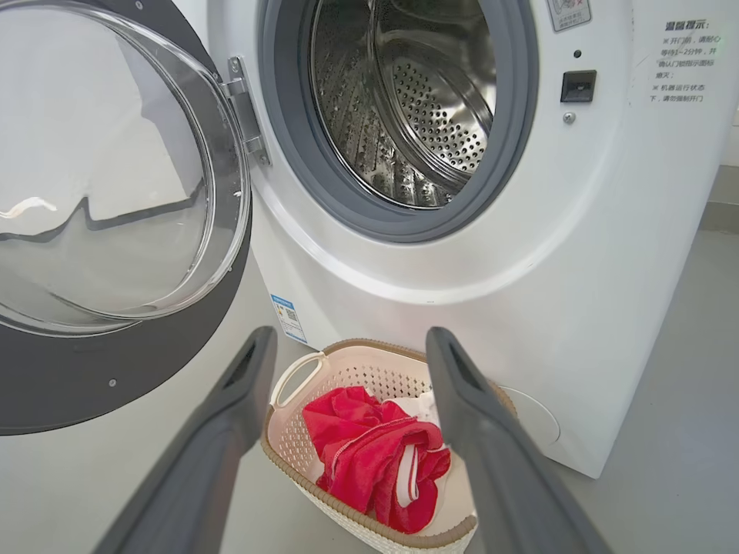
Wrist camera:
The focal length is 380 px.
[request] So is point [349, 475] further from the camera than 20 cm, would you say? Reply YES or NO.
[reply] YES
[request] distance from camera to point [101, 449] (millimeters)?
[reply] 683 mm
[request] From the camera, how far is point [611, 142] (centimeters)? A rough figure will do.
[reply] 31 cm
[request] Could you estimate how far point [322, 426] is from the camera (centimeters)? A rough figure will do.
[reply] 49 cm
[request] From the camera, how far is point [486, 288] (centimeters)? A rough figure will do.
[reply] 44 cm
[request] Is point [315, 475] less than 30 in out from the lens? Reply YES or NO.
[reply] YES
